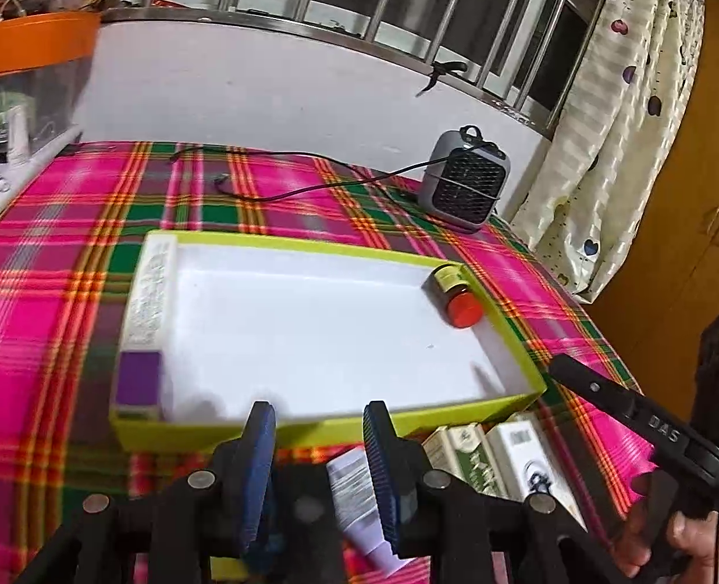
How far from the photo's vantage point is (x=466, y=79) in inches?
27.27

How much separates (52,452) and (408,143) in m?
0.78

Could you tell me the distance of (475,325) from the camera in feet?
1.03

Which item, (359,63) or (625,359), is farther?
(625,359)

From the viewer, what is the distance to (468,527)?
0.06m

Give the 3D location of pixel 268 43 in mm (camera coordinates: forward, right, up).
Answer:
(511, -147, 451)

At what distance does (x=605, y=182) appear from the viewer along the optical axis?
70.9cm

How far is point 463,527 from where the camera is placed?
0.06 m

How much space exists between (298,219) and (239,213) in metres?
0.06

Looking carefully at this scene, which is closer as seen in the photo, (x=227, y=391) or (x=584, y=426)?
(x=227, y=391)

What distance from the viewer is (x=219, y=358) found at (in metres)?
0.20

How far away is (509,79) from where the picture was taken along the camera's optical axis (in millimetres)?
757

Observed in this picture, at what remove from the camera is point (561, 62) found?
2.321ft

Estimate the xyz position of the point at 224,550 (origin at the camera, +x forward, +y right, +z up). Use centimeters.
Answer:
(6.0, -2.9, -5.8)

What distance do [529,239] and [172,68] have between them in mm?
905

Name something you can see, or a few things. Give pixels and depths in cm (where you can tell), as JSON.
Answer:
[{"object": "grey fan heater", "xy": [465, 183], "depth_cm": 47.7}, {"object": "white tube", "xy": [354, 491], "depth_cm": 15.6}, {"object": "curtain", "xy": [616, 114]}, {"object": "black cable", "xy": [296, 192]}, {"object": "shallow lime-green tray", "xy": [302, 243], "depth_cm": 27.2}, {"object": "orange bin", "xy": [17, 44]}]

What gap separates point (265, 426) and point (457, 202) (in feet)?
1.51

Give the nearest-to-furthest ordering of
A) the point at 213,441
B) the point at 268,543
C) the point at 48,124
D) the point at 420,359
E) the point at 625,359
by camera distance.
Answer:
the point at 268,543, the point at 213,441, the point at 420,359, the point at 48,124, the point at 625,359
